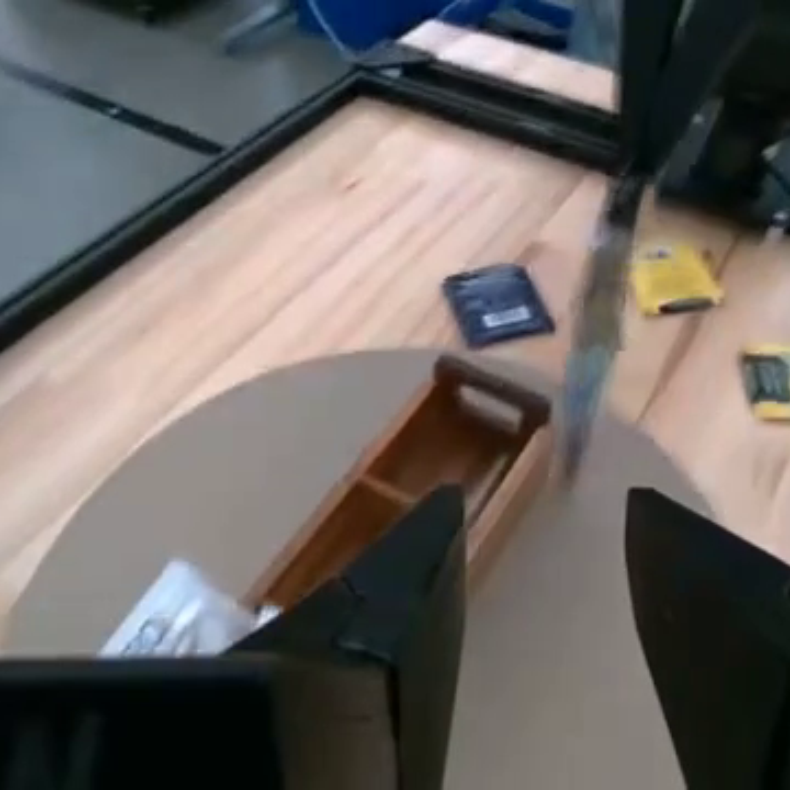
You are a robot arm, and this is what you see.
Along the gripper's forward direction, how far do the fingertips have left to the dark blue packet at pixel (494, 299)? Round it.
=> 41 centimetres
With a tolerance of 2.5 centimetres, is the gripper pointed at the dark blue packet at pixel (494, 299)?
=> no
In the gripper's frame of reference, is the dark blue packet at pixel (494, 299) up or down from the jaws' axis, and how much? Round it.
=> 5 centimetres down
